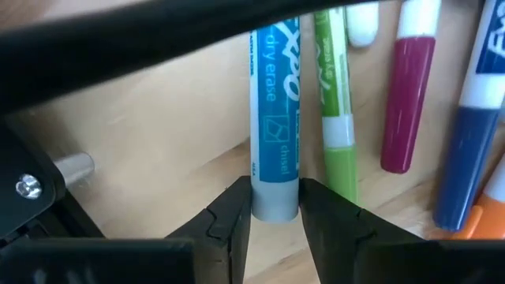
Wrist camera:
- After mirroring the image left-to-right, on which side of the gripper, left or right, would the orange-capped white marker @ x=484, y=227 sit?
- left
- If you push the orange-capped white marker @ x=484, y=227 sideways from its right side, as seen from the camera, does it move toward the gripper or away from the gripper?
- toward the gripper
